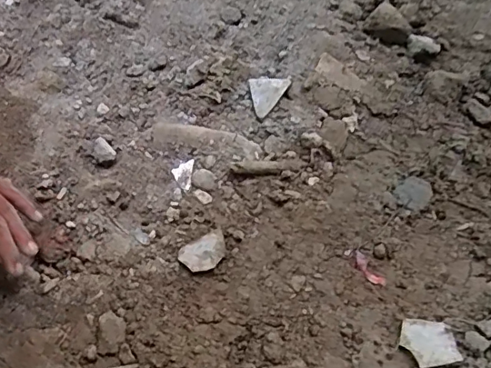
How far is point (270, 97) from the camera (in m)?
0.623
